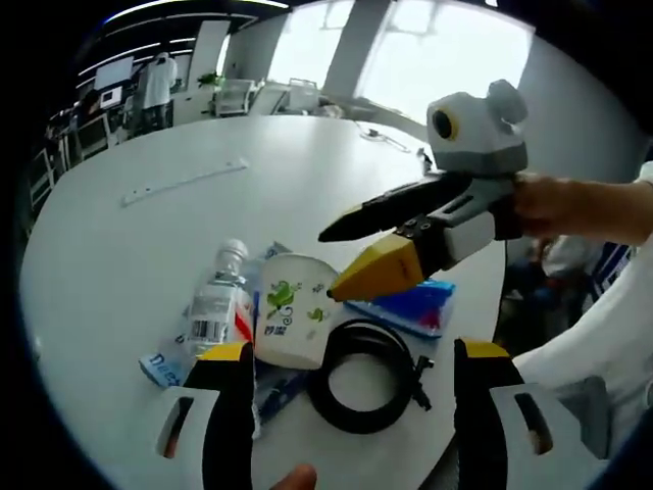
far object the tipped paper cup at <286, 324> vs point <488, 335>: point <488, 335>
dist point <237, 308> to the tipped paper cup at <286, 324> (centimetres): 3.8
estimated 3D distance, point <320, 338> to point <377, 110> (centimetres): 263.4
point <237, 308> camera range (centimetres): 13.8
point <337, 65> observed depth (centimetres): 210.6
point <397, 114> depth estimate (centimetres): 200.0
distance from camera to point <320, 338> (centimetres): 14.9
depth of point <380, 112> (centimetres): 211.1
